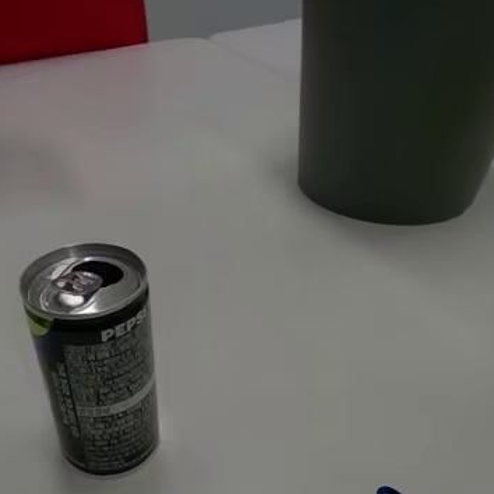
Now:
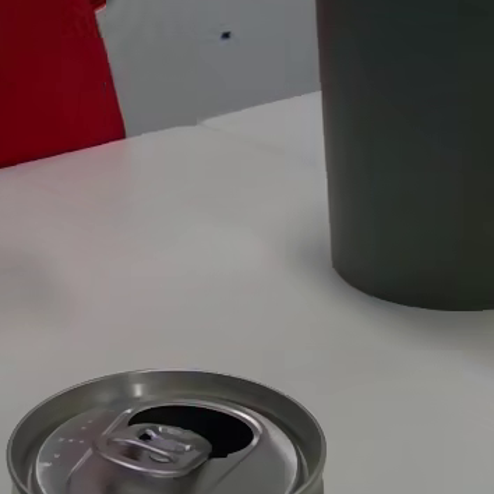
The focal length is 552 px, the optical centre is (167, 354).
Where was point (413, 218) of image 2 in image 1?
[357, 149]
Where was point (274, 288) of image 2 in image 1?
[250, 194]
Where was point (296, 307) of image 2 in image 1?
[263, 211]
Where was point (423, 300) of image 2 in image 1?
[359, 215]
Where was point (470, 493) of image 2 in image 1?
[346, 338]
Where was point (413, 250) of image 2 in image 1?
[355, 174]
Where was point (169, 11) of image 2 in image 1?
out of view
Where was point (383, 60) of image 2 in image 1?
[346, 21]
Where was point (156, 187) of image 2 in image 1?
[168, 97]
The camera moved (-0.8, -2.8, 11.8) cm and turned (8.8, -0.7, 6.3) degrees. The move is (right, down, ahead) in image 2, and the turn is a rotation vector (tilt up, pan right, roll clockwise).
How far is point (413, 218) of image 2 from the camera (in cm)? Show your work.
In image 1: (357, 149)
Lens distortion: small
Corrected for the turn = (357, 149) rotated by (-8.8, 0.7, -6.3) degrees = (338, 221)
Disparity in x = 338 - 413 = -75 px
Pixels from centre = 338 - 167 = 171 px
Depth = (focal length · move right - pixels from centre · move ahead) / disparity = (552 · (-0.8) - 171 · 11.8) / (-75) = (-441.6 - 2017.8) / (-75) = -2459.4 / (-75) = 32.8 cm
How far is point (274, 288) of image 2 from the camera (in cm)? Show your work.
In image 1: (250, 194)
Lens distortion: small
Corrected for the turn = (250, 194) rotated by (-8.8, 0.7, -6.3) degrees = (241, 274)
Disparity in x = 241 - 274 = -33 px
Pixels from centre = 241 - 167 = 74 px
Depth = (focal length · move right - pixels from centre · move ahead) / disparity = (552 · (-0.8) - 74 · 11.8) / (-33) = (-441.6 - 873.2) / (-33) = -1314.8 / (-33) = 39.8 cm
